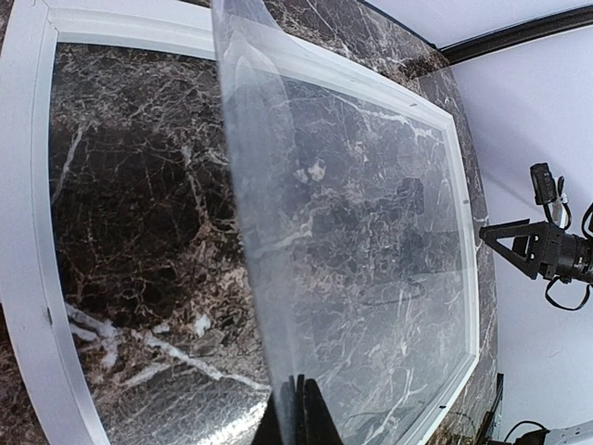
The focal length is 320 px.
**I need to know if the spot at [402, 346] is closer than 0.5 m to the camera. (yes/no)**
yes

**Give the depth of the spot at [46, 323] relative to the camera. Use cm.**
7.9 cm

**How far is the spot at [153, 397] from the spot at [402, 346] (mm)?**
198 mm

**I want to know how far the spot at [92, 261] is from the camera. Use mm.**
99 mm

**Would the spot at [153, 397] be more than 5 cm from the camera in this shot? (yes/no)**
yes

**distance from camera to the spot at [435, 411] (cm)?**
26.1 cm

